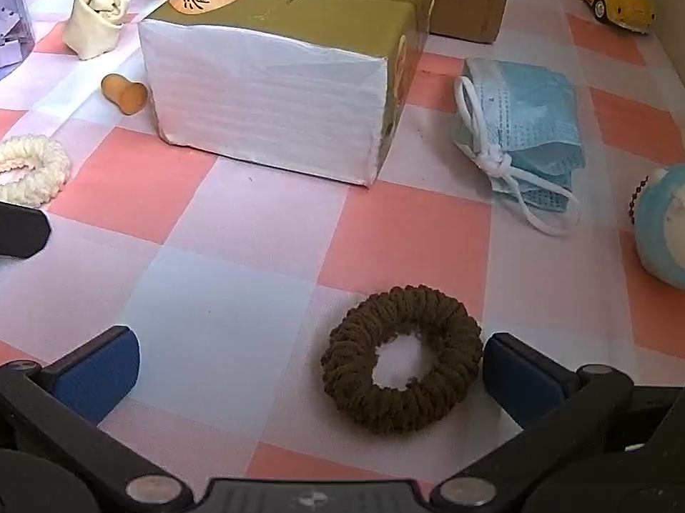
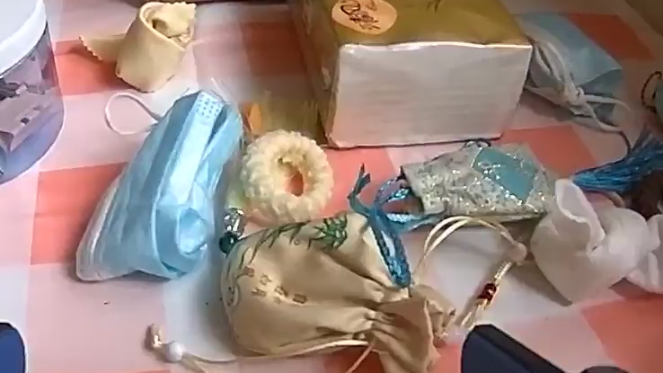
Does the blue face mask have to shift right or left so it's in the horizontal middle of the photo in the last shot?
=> Right.
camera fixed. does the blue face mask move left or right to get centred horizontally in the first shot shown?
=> Left.
